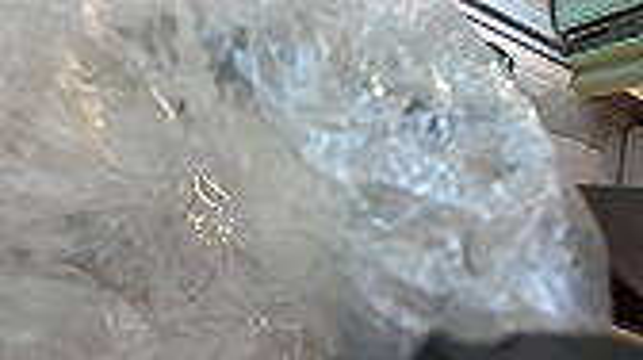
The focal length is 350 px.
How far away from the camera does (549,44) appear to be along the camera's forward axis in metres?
1.05

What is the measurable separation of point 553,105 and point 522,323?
4.003ft

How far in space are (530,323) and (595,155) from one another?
140.3cm

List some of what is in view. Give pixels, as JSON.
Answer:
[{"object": "trash bag", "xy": [430, 193]}]

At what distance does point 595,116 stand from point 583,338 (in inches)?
56.03

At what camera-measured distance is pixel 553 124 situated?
1.07 m

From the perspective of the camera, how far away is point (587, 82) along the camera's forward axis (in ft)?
3.51

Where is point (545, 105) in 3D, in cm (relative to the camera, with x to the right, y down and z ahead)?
(68.2, -22.8, 105.6)

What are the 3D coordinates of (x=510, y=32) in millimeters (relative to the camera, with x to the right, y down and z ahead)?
(535, -417, 979)

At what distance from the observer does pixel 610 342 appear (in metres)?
0.06

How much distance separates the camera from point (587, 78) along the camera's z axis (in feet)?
3.50

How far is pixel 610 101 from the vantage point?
3.867ft

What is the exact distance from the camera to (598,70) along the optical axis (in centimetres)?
104.3

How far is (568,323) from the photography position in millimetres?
86

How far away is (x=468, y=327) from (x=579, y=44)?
1299mm
